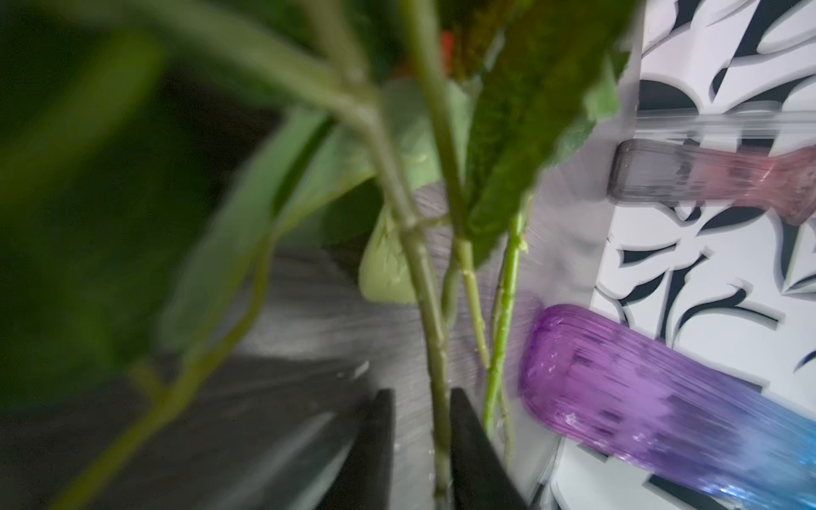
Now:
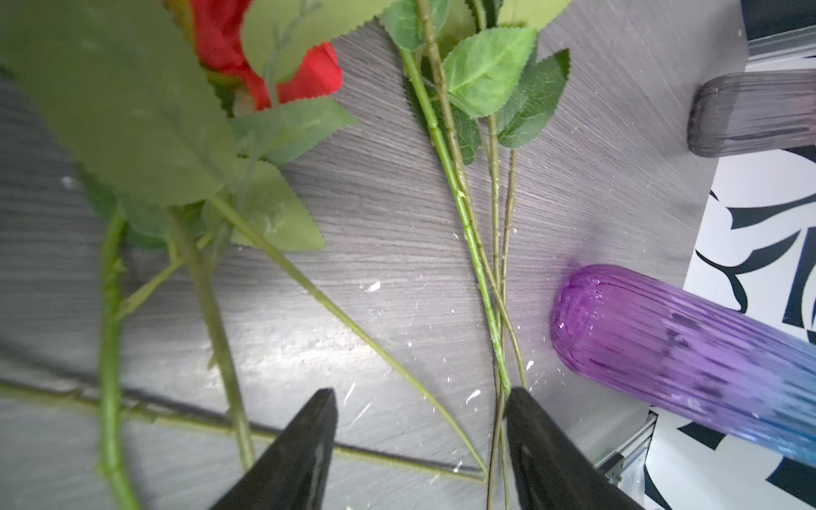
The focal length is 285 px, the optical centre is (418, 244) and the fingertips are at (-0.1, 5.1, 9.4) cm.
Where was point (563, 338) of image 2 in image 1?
[531, 382]
